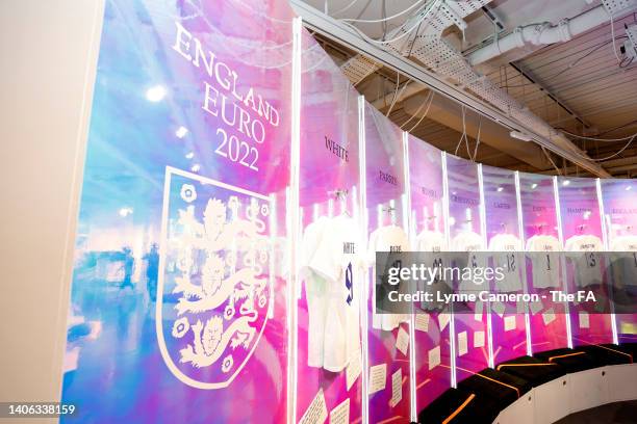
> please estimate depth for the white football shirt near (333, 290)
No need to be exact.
about 6 ft
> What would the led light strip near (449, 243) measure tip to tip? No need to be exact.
about 6 ft
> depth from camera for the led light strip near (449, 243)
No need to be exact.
about 11 ft
